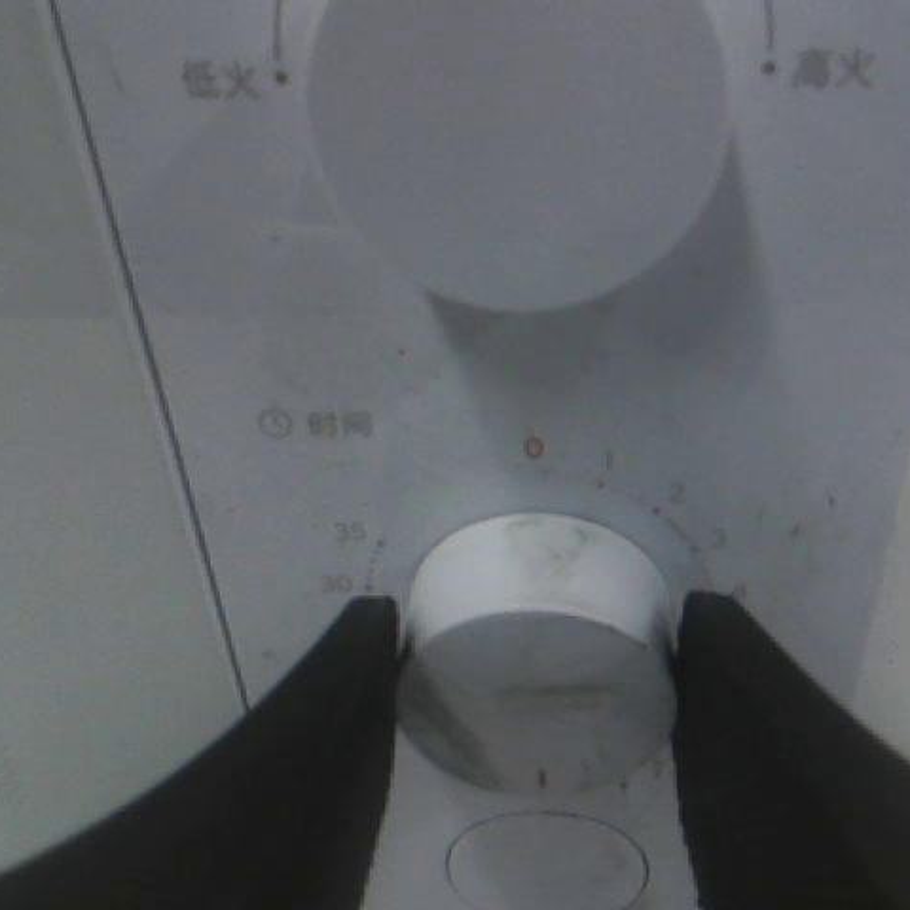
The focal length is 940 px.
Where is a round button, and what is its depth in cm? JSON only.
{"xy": [545, 871], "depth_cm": 16.8}
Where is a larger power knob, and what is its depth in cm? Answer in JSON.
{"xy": [520, 143], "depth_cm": 8.5}
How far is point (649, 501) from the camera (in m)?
0.124
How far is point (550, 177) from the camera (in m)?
0.086
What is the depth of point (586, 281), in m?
0.091
